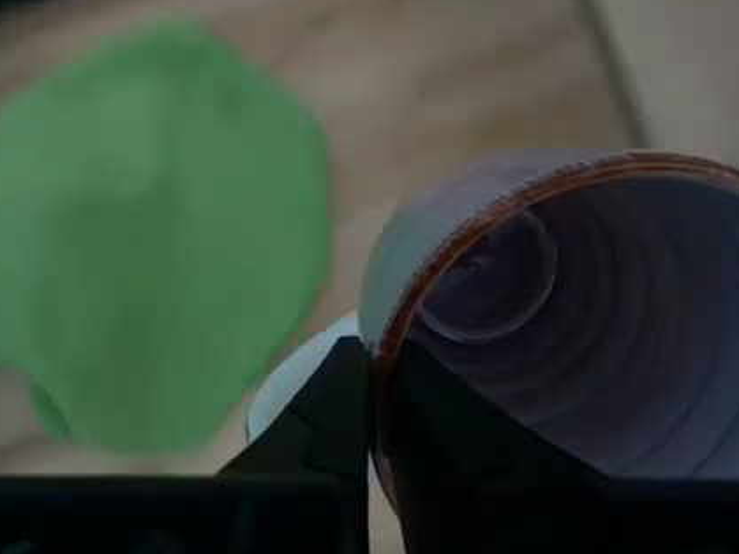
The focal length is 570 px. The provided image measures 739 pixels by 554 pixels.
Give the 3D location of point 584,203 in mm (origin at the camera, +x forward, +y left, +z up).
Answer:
(151, -55, 19)

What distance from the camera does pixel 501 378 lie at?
15.8cm

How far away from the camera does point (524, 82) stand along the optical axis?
0.356 m

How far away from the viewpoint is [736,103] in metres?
0.216

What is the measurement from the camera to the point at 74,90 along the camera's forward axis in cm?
30.8

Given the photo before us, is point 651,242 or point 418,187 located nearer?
point 651,242

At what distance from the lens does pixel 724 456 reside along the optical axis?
0.122m

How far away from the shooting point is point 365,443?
68 millimetres

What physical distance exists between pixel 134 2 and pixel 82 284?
166 millimetres

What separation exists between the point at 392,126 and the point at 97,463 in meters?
0.258

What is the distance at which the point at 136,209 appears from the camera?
0.306 metres

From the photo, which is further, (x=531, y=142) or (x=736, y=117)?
(x=531, y=142)

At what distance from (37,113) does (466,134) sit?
24.7cm

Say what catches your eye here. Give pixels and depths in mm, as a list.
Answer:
- mug [679,339]: 137 mm

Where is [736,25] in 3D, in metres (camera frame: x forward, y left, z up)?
(0.216, -0.133, 0.092)

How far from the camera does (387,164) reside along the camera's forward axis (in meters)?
0.341

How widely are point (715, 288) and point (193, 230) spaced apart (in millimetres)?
254

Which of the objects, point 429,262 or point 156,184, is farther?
point 156,184
